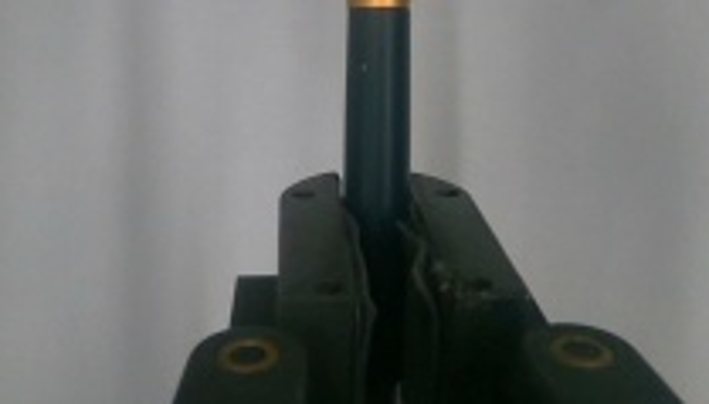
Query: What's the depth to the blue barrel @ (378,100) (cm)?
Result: 9.3
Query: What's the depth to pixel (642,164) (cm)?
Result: 17.8
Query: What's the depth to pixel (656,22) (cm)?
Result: 18.1
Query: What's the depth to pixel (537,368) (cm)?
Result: 7.0
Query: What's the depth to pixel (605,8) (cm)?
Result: 17.9
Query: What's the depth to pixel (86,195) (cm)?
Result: 16.2
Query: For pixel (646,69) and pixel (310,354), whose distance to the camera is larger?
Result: pixel (646,69)
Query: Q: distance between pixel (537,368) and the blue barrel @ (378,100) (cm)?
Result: 3.9
